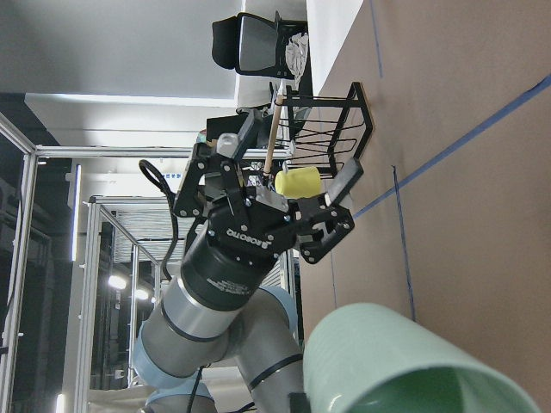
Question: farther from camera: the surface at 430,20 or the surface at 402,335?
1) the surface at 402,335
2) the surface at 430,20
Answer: 2)

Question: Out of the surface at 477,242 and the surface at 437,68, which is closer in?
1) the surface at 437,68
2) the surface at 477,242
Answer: 2)

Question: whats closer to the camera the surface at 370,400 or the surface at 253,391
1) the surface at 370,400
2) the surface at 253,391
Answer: 1)

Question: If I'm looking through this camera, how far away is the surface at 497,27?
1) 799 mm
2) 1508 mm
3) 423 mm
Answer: 3)

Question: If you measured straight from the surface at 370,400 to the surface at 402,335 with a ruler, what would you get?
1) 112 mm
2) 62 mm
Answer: 2)

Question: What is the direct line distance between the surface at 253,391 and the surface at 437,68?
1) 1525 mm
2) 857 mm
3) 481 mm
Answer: 3)

